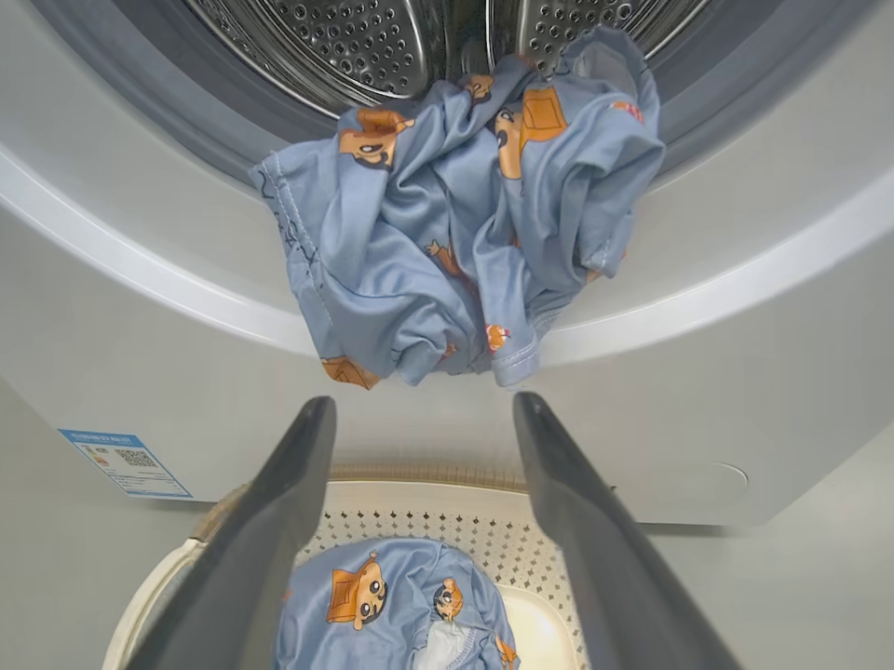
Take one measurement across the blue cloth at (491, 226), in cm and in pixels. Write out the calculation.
Physical size ≈ 14.4 cm
Edge pixels: (294, 294), (657, 170)
Size in the image = √((657 − 294)² + (294 − 170)²) = 384 px
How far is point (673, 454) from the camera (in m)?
0.311
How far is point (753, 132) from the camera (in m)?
0.184
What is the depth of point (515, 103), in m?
0.198
